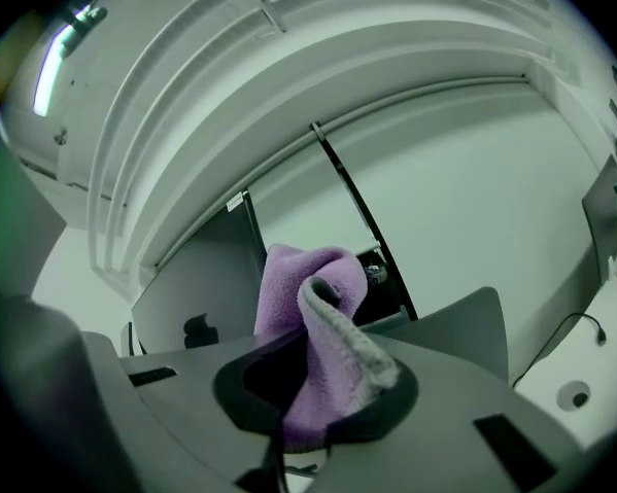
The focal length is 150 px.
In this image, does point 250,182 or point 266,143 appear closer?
point 266,143

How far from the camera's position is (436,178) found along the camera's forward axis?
44.6 cm

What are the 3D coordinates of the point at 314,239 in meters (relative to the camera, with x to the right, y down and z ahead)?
(0.024, -0.029, 0.614)

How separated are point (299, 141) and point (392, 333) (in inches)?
32.90

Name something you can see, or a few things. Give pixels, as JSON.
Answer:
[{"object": "purple cloth", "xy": [309, 292]}]

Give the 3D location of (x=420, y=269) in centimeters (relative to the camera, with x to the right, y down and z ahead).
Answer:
(37.1, 7.5, 44.1)

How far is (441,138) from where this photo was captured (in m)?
0.442

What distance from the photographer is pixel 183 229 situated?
3.288 feet

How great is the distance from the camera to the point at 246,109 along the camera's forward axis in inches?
25.04

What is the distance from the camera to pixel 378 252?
1.696 ft

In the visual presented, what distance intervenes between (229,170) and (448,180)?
1.008 metres

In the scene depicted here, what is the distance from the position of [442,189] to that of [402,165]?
180mm

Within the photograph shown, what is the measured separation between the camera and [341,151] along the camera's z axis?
62.4 cm

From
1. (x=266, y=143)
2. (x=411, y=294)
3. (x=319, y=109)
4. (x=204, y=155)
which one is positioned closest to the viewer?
(x=411, y=294)

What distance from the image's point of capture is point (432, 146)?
459mm

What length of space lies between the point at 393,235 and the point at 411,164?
30.0cm

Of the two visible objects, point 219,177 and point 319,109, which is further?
point 219,177

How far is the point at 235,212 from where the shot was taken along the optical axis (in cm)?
15.2
